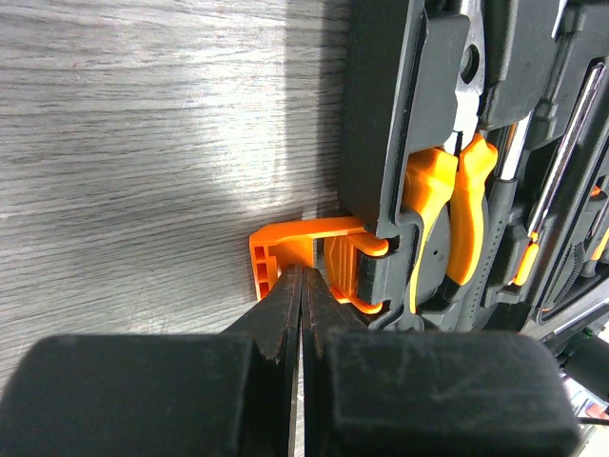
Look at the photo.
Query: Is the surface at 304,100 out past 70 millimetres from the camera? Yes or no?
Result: Yes.
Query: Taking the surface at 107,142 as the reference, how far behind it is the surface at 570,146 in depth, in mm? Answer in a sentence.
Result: Taking the surface at 107,142 as the reference, the surface at 570,146 is farther away by 83 millimetres.
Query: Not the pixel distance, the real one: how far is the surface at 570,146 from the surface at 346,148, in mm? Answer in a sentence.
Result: In the real scene, the surface at 570,146 and the surface at 346,148 are separated by 126 millimetres, point to point.
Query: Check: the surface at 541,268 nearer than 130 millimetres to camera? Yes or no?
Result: No.
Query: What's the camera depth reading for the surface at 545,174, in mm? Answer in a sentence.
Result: The distance from the camera to the surface at 545,174 comes out to 186 millimetres.
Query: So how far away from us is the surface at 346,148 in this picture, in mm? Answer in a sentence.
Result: The estimated depth of the surface at 346,148 from the camera is 130 millimetres.
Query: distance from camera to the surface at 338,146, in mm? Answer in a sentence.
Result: The surface at 338,146 has a depth from the camera of 139 millimetres.
